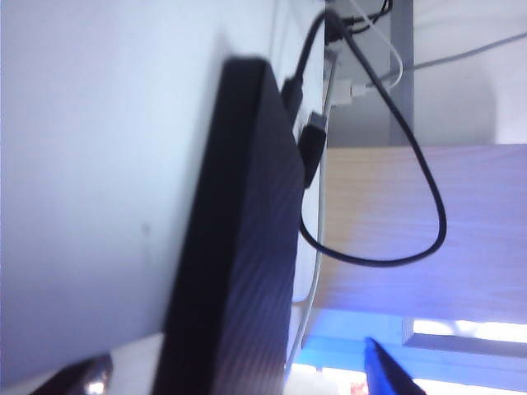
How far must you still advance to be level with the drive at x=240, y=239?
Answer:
approximately 16 mm
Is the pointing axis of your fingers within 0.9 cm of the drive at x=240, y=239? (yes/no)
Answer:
no
